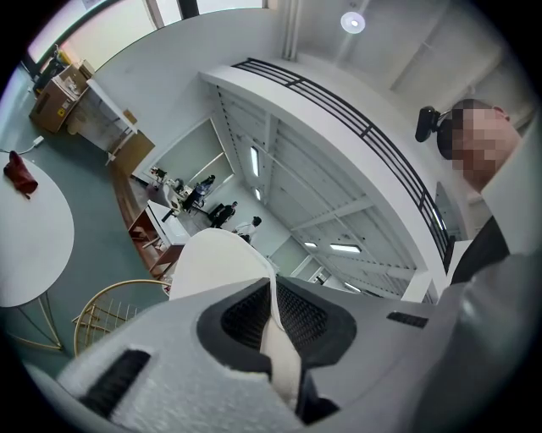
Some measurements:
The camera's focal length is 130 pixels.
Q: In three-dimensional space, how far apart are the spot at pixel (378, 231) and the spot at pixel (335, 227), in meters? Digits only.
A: 1.24
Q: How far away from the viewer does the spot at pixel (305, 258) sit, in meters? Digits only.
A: 4.91
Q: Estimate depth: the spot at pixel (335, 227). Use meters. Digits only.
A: 3.08
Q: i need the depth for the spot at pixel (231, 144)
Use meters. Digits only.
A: 4.20
